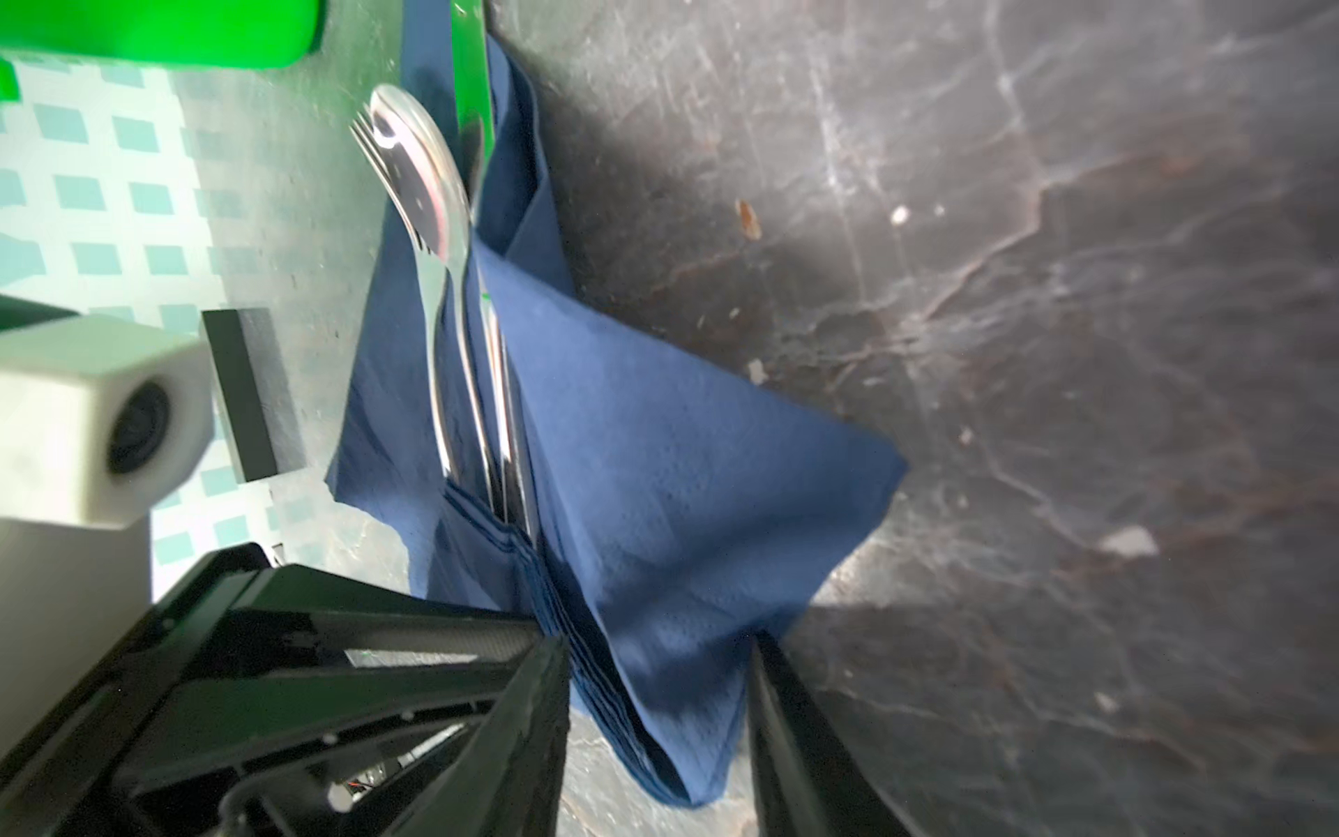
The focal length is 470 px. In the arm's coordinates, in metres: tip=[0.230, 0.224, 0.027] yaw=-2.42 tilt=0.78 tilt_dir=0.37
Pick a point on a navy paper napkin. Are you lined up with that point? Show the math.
Navy paper napkin: at (708, 492)
Spot straight below the gripper: (678, 647)
Gap right in the image: about 0.006 m
Gap up in the image: about 0.034 m
Image right, in the arm's axes = (cos(yaw), sin(yaw)) = (cos(-2.42), sin(-2.42)) = (-0.751, -0.661)
Image up, in the arm's axes = (-sin(yaw), cos(yaw)) = (0.661, -0.751)
Move = gap right * image right + gap up * image up = 0.006 * (-0.751, -0.661) + 0.034 * (0.661, -0.751) = (0.018, -0.030) m
New position = tip + move = (0.230, 0.224) + (0.018, -0.030) = (0.248, 0.194) m
Length of the move = sqrt(0.018^2 + (-0.030)^2) = 0.035 m
Lined up (within 0.02 m)? 0.035 >= 0.02, so no
